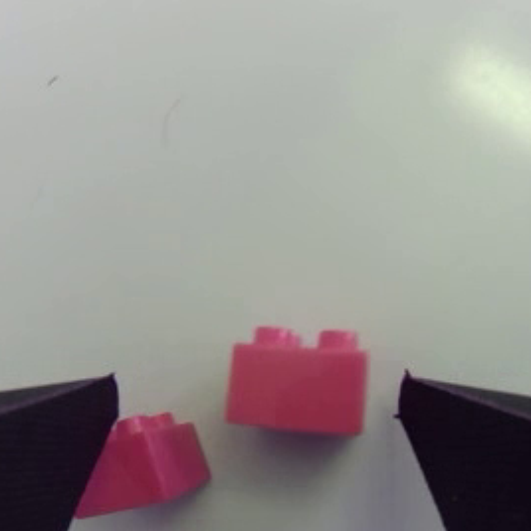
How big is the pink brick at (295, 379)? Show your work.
Actual size ~ 3.1 cm
Endpoints: (230, 375), (365, 384)
Size in pixels = sqrt((365 - 230)**2 + (384 - 375)**2) = 135 px
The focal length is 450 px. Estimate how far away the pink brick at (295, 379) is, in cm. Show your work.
Distance from the camera = focal length * actual size / size in pixels = 450 * 3.1 / 135 = 10.3 cm
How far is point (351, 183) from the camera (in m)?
0.139
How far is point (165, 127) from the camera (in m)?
0.163
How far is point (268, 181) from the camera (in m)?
0.147
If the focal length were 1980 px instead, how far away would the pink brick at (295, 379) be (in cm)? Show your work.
Distance from the camera = focal length * actual size / size in pixels = 1980 * 3.1 / 135 = 45.5 cm
